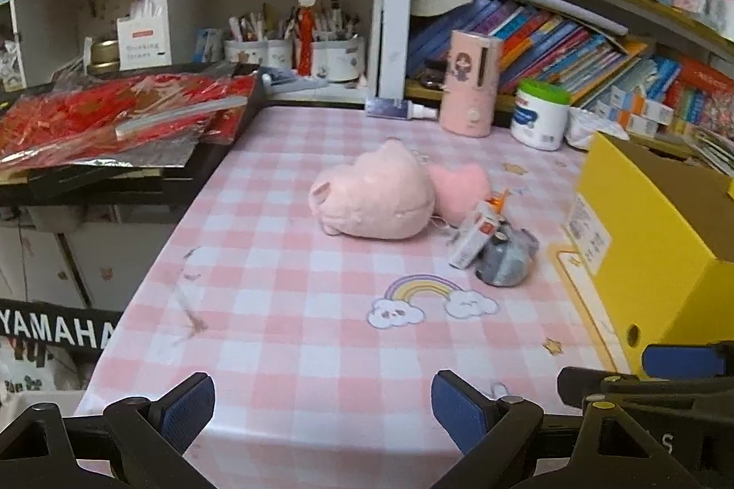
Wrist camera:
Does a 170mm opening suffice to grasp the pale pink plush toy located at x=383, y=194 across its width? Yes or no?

Yes

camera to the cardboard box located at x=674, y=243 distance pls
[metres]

Approximately 0.221m

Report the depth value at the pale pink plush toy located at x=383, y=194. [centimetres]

Approximately 33.8cm

